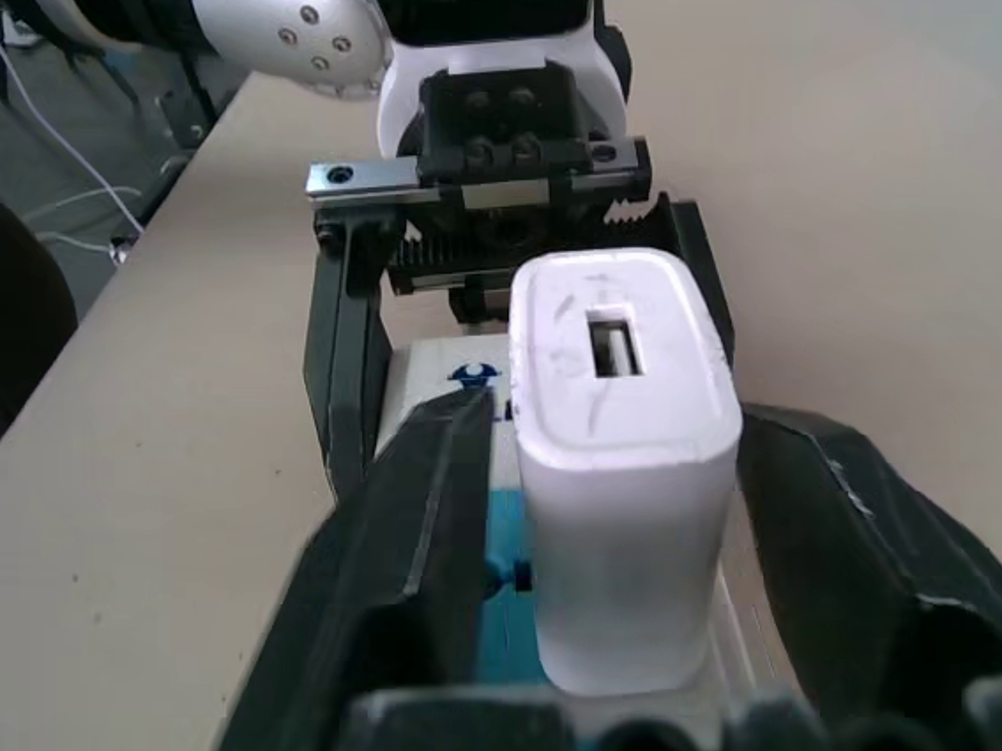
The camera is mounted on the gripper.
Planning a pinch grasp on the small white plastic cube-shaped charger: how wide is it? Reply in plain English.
Approximately 2.5 cm.
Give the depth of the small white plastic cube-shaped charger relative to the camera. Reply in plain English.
Somewhere near 8.0 cm.
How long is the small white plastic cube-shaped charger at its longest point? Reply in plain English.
It comes to about 6.3 cm.
